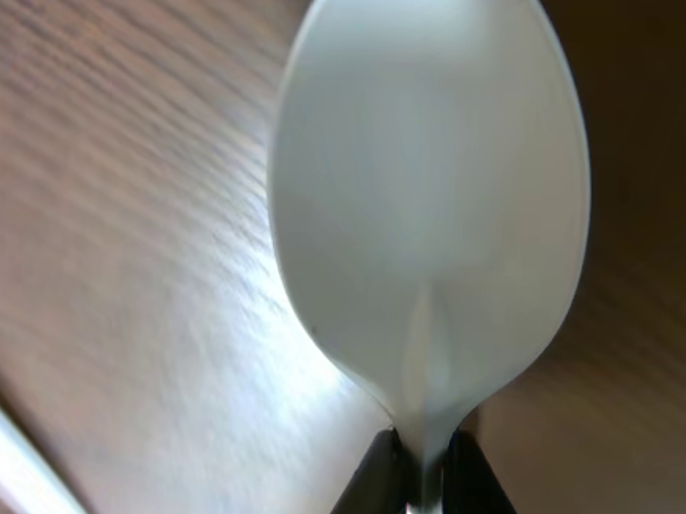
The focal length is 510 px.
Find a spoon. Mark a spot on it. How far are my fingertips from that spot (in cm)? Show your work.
Where the fingertips would meet: at (413, 459), depth ≈ 9.5 cm
Spoon: at (431, 163), depth ≈ 8.3 cm
Ahead = object depth - fingertip depth = 8.3 - 9.5 = -1.2 cm
Right of the fingertips ≈ 0.3 cm
Down from the fingertips ≈ -5.2 cm
Straight-line distance = √(ahead² + right² + down²) = √((-1.2)² + 0.3² + (-5.2)²) = 5.3 cm
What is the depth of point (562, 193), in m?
0.085
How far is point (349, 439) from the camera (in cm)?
12.1
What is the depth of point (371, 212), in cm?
8.7
